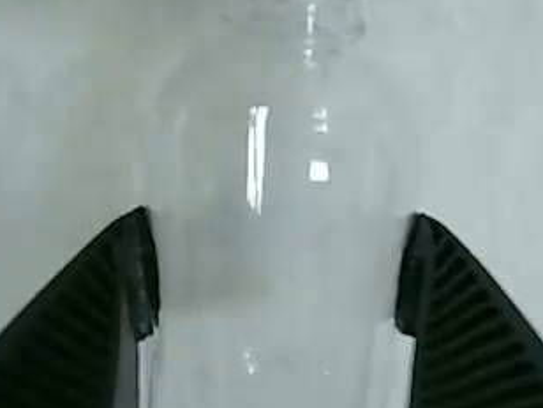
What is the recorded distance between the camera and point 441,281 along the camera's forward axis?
0.399 feet

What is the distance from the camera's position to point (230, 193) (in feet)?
0.51

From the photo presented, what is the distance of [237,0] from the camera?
154 mm

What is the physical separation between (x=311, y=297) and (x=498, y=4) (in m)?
0.07

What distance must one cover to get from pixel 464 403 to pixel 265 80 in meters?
0.08

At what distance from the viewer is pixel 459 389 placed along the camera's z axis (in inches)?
3.84

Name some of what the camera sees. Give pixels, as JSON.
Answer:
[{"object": "uncapped clear bottle", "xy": [281, 182]}]

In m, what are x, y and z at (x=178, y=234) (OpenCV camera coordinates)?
(-0.018, 0.006, 0.160)

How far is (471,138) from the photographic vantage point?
0.545ft

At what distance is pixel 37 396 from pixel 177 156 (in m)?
0.07

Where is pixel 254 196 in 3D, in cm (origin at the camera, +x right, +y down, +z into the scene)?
(-0.3, -0.1, 15.6)

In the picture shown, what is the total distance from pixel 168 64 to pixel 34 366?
79 millimetres

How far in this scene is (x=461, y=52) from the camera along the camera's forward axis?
158 millimetres

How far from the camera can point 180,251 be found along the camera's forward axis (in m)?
0.16

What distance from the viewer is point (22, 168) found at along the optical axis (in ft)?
0.59
